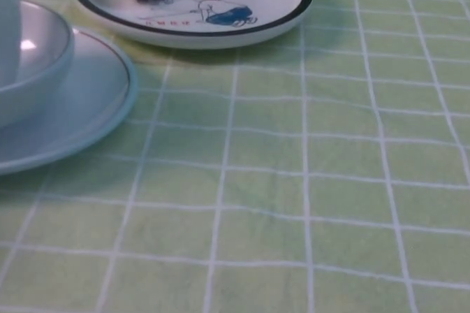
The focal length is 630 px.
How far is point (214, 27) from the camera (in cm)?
48.9
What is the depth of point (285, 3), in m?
0.514
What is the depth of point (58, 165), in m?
0.359
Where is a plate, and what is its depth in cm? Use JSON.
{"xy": [222, 17], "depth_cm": 50.3}
